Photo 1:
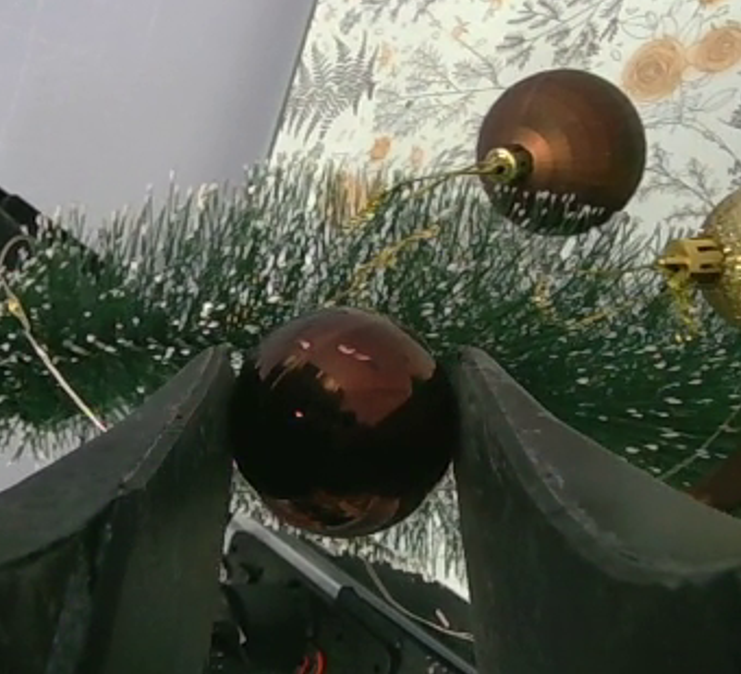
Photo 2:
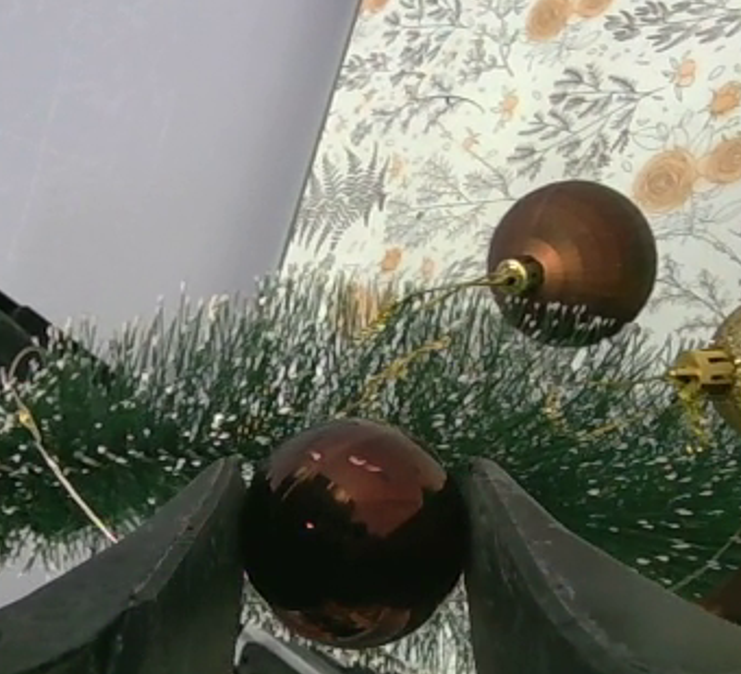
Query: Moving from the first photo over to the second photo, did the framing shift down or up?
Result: up
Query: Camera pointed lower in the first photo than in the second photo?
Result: yes
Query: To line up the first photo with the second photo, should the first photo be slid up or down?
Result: down
